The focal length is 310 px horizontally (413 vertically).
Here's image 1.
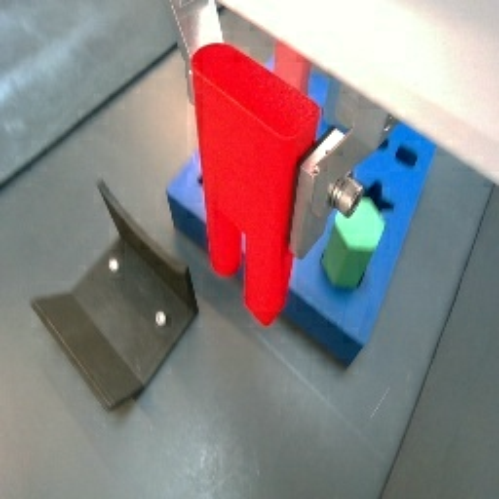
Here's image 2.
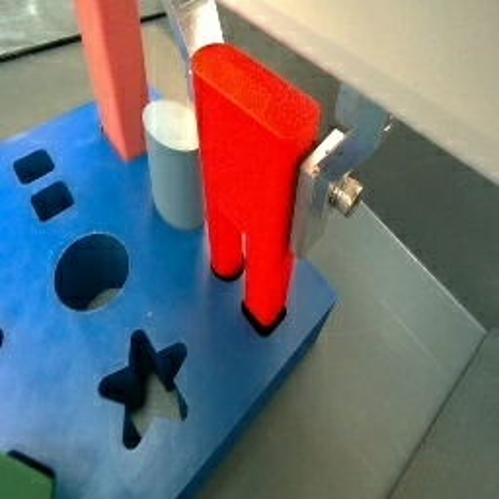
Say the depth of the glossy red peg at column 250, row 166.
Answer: roughly 11.7 cm
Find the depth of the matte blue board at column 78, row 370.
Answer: roughly 15.5 cm
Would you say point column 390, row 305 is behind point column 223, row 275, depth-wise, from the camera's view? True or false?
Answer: true
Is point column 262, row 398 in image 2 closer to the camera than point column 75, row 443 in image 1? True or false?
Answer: true
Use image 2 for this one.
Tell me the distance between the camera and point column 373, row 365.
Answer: roughly 22.5 cm
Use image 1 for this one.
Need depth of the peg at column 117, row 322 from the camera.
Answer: roughly 31.2 cm
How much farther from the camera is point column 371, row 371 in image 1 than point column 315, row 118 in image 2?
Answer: 19.6 cm
